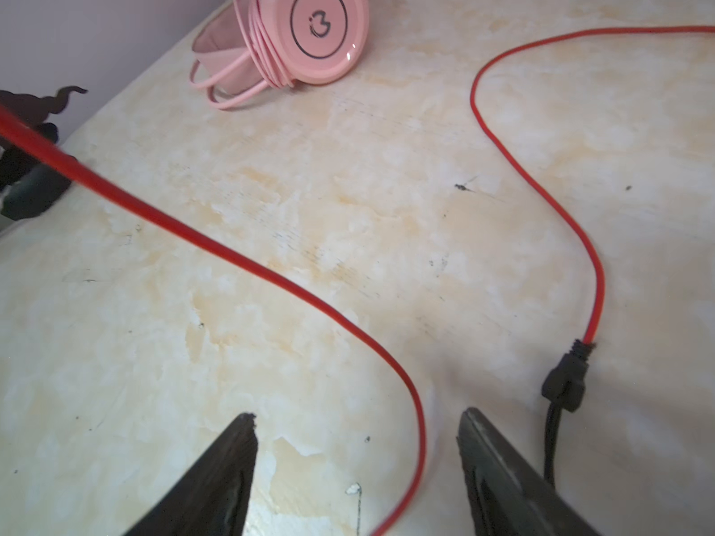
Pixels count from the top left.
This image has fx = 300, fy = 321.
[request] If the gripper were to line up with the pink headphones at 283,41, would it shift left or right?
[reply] Left
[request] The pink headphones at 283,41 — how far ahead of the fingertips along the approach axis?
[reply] Around 259 mm
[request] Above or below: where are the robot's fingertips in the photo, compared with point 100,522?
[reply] Above
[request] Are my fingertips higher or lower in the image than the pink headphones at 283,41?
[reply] Lower
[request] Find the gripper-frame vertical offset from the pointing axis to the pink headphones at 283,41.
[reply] Up 125 mm
